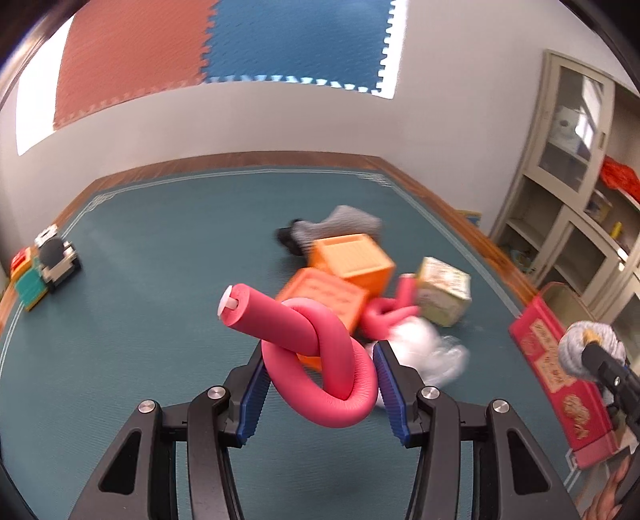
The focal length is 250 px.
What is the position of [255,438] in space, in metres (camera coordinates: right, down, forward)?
(-0.046, 0.107, 0.139)

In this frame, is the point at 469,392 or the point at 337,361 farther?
the point at 469,392

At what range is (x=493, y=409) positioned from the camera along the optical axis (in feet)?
0.199

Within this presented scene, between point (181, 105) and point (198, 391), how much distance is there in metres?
0.723

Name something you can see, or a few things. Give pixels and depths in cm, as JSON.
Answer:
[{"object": "white wad", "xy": [420, 344], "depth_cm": 16.5}, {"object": "wooden floor strip", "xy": [440, 200], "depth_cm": 53.3}, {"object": "grey sock", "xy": [340, 224], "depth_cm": 24.7}, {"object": "knotted pink foam tube", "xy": [320, 352], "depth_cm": 10.3}, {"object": "patterned box", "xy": [442, 296], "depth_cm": 21.5}]

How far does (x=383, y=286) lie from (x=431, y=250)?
16.8 cm

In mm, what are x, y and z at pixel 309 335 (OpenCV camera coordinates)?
(-6, 22, 98)

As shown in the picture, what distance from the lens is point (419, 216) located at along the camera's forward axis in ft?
1.404

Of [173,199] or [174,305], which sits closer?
[174,305]

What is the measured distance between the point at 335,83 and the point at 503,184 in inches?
41.84

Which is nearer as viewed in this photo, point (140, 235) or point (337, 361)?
point (337, 361)

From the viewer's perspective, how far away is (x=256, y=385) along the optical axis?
86mm

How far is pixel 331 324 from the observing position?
10.2 centimetres

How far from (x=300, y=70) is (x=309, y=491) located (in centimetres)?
86.0

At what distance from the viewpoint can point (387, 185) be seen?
1.723 ft

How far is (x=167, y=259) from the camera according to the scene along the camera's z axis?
0.256m

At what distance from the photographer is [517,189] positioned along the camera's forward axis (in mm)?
1021

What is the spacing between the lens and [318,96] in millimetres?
582
